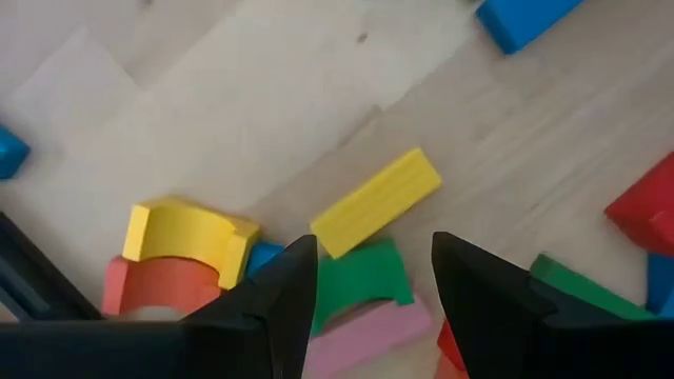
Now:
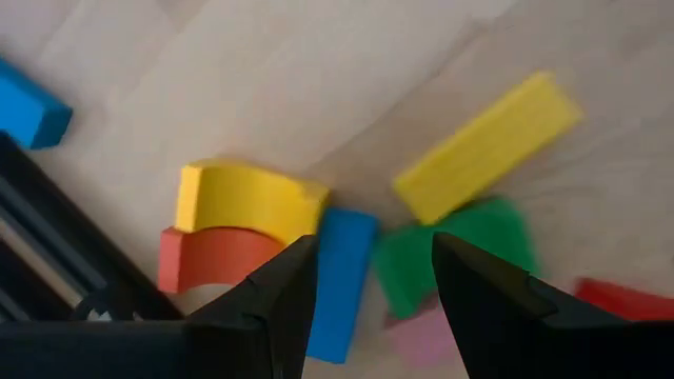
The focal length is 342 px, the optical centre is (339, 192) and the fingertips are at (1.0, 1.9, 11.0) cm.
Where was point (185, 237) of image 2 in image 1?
[131, 265]
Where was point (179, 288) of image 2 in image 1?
[120, 311]
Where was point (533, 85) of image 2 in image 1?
[412, 156]
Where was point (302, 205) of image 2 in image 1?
[236, 240]
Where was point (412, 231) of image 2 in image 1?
[326, 263]
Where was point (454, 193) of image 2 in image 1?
[355, 234]
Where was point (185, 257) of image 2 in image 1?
[129, 283]
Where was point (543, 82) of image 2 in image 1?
[419, 154]
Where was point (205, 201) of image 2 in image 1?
[152, 235]
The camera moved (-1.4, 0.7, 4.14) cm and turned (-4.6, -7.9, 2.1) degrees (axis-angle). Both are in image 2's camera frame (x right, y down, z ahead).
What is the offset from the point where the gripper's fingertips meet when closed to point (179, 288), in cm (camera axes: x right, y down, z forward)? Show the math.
In image 1: (120, 311)
Lens distortion: small, but there's too little parallax to triangulate reliably
Estimated depth ≈ 15.1 cm
Right of the camera = (x - centre x) × depth / focal length = (179 - 339) × 15.1 / 342 = -7.1 cm
Down from the camera = (y - centre y) × depth / focal length = (288 - 192) × 15.1 / 342 = 4.2 cm
Offset = (right, down, depth) - fingertips = (-7.1, 4.2, 15.1) - (1.0, 1.9, 11.0) = (-8.1, 2.3, 4.1) cm
If I closed now, would that point be between the fingertips? no
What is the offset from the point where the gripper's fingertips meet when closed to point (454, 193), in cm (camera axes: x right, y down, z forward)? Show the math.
In image 1: (355, 234)
Lens distortion: small
With the camera's turn undone = (355, 234) rotated by (4.6, 7.9, -2.1) degrees = (404, 205)
Shift in x = 404 - 454 = -50 px
Pixels from centre = 404 - 339 = 65 px
Depth = (focal length × move right - pixels from centre × move ahead) / shift = (342 × (-1.4) - 65 × 4.14) / (-50) = (-478.8 - 269.1) / (-50) = -747.9 / (-50) = 15.0 cm
Right of the camera = (x - centre x) × depth / focal length = (454 - 339) × 15.0 / 342 = 5.0 cm
Down from the camera = (y - centre y) × depth / focal length = (193 - 192) × 15.0 / 342 = 0.0 cm
Offset = (right, down, depth) - fingertips = (5.0, 0.0, 15.0) - (1.0, 1.9, 11.0) = (4.0, -1.9, 4.0) cm
If I closed now, would that point be between the fingertips? no
